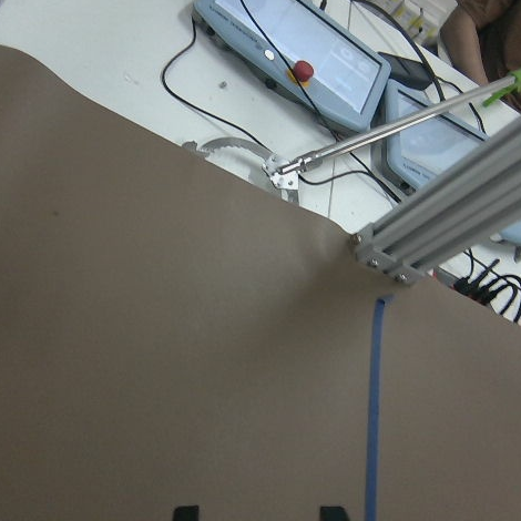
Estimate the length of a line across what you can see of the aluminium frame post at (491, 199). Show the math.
Real span ≈ 5.9 cm
Endpoints: (462, 159), (510, 224)
Span in the image = √((510 − 462)² + (224 − 159)²) = 81 px
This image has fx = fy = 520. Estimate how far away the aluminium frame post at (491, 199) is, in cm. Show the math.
Distance from the camera = focal length × real span / span in the image = 520 × 5.9 / 81 = 37.9 cm
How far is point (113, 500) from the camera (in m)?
0.285
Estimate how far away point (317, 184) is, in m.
0.621
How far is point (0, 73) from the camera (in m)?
0.363
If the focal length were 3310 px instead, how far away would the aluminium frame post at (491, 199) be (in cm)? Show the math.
Distance from the camera = focal length × real span / span in the image = 3310 × 5.9 / 81 = 241.1 cm
